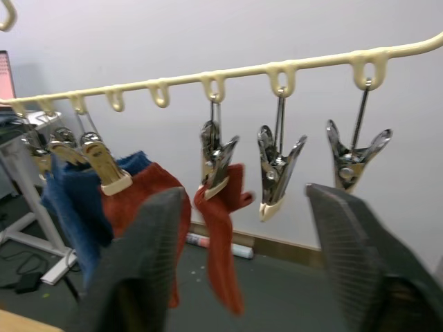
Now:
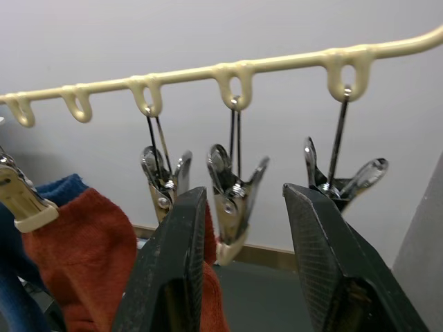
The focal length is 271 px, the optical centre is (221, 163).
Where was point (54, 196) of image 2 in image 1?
[127, 168]
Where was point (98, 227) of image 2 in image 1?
hidden
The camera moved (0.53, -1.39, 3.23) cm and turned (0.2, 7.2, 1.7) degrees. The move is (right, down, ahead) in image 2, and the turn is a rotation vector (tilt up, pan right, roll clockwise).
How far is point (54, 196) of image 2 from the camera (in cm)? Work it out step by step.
Match in image 1: (127, 168)
Lens distortion: small
Corrected for the turn = (127, 168) rotated by (-0.2, -7.2, -1.7) degrees = (87, 173)
Shift in x = 87 − 54 = 33 px
Pixels from centre = 87 − 221 = -134 px
Depth = (focal length × move right − pixels from centre × move ahead) ÷ shift = (271 × 0.53 − (-134) × 3.23) ÷ 33 = (143.63 − (-432.82)) ÷ 33 = 576.45 ÷ 33 = 17.5 cm
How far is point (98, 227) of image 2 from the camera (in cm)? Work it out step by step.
Match in image 1: hidden, so can't triangulate
Depth by eye ≈ 17.0 cm
